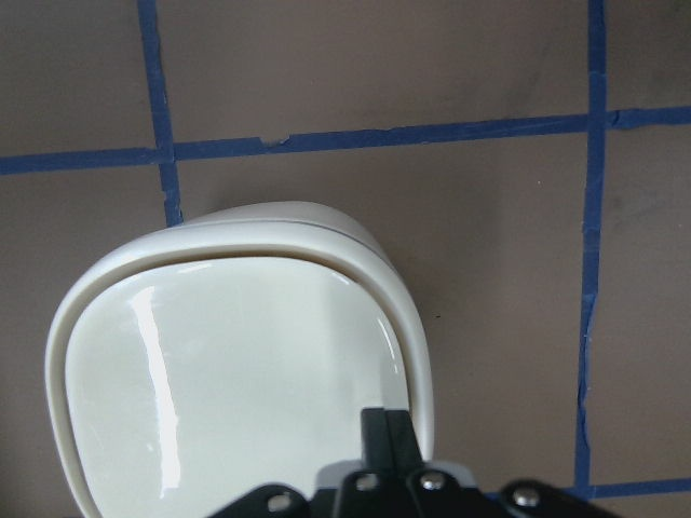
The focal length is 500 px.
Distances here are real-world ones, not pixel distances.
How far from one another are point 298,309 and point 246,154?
143mm

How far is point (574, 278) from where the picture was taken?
11.59 inches

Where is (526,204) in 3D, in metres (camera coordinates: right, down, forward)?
(0.099, -0.029, 0.285)

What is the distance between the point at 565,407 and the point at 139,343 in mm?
260

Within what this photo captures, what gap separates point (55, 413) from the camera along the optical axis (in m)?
0.18

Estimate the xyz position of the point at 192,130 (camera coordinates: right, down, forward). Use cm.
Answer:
(-8.8, -6.9, 27.6)

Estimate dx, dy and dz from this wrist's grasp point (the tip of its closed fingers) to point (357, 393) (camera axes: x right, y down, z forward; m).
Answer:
(-0.009, -0.013, 0.011)

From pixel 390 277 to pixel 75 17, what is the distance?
22.9 centimetres

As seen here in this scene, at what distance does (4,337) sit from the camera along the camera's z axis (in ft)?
0.99

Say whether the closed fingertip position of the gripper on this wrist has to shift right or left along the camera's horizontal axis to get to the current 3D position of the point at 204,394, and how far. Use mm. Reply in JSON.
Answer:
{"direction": "left", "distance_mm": 62}

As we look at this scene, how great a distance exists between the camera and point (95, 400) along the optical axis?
0.567ft

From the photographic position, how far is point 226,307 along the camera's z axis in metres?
0.16

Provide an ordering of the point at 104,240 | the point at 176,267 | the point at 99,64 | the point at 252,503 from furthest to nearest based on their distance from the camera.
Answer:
1. the point at 104,240
2. the point at 99,64
3. the point at 176,267
4. the point at 252,503

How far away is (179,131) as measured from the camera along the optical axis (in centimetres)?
27.6

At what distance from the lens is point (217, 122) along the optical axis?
10.81 inches

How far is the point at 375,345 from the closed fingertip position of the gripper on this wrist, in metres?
0.03

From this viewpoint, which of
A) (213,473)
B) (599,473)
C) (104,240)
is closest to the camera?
(213,473)

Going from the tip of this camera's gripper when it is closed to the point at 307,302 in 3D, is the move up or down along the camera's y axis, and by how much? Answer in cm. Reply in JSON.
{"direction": "up", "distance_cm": 4.5}

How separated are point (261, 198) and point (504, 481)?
237 mm

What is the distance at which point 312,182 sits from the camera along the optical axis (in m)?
0.28

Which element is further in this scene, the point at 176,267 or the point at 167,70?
the point at 167,70

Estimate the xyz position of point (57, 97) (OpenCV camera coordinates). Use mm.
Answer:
(-161, -86, 271)

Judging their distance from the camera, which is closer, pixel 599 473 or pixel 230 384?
pixel 230 384

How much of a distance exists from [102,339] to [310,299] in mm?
71

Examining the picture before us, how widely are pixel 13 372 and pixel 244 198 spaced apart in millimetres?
185

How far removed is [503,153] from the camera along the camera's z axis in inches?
10.97

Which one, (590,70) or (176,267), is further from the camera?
(590,70)
